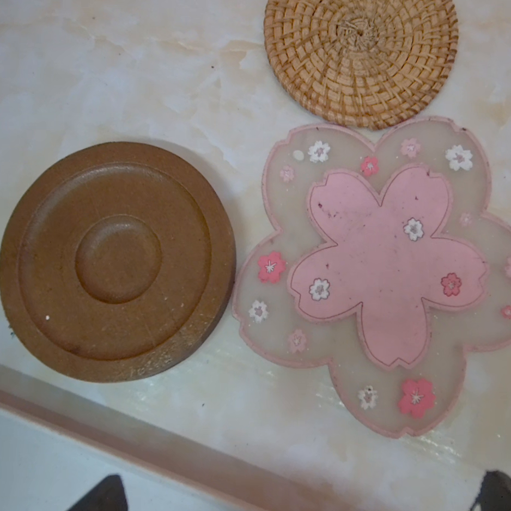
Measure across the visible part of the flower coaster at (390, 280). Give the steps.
Real size ≈ 14.3 cm
Edges: (316, 365), (471, 134)
Size in the image = √((471 − 316)² + (365 − 134)²) = 278 px
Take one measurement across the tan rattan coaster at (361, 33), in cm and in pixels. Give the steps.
Real size ≈ 10.5 cm
Edges: (266, 51), (456, 51)
Size in the image = 456 − 266 = 190 px
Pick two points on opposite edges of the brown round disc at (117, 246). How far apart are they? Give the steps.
Real size ≈ 10.9 cm
Edges: (117, 143), (117, 381)
Size in the image = 381 − 143 = 238 px
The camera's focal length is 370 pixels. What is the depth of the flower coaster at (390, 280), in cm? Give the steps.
Depth = focal length × real size / size in the image = 370 × 14.3 / 278 = 19.0 cm
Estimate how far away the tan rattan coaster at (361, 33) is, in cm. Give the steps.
Depth = focal length × real size / size in the image = 370 × 10.5 / 190 = 20.4 cm
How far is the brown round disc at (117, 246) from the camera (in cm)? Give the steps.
Depth = focal length × real size / size in the image = 370 × 10.9 / 238 = 16.9 cm
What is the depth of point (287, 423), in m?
0.17
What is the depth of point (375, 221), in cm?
19.0
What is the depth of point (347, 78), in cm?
20.0
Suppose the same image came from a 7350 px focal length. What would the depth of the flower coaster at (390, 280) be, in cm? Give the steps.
Depth = focal length × real size / size in the image = 7350 × 14.3 / 278 = 378.1 cm
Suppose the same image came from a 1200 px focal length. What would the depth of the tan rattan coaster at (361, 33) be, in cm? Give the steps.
Depth = focal length × real size / size in the image = 1200 × 10.5 / 190 = 66.3 cm
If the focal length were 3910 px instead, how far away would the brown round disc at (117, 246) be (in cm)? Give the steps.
Depth = focal length × real size / size in the image = 3910 × 10.9 / 238 = 179.1 cm
